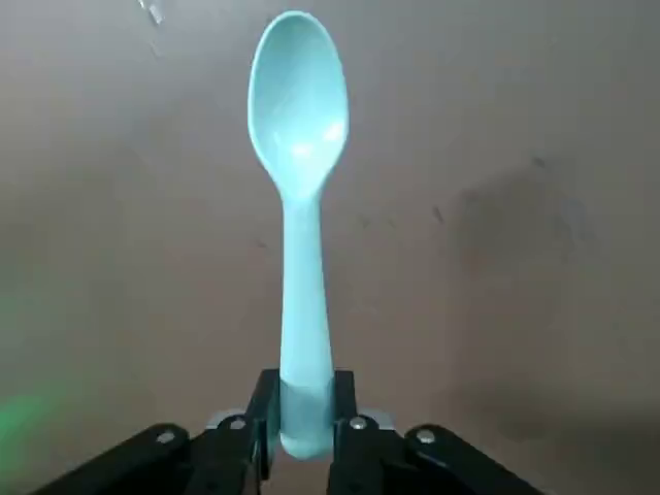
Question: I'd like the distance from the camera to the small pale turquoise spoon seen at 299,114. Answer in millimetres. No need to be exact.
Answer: Roughly 123 mm.

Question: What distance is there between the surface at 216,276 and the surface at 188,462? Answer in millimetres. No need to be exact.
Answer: Roughly 192 mm.

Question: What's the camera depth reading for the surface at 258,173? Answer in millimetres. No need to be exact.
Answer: Roughly 247 mm.

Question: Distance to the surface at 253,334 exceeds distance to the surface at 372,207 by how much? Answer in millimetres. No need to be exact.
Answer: Roughly 49 mm.

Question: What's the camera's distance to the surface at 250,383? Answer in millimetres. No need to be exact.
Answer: Roughly 290 mm.

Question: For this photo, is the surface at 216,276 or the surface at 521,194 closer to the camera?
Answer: The surface at 521,194.

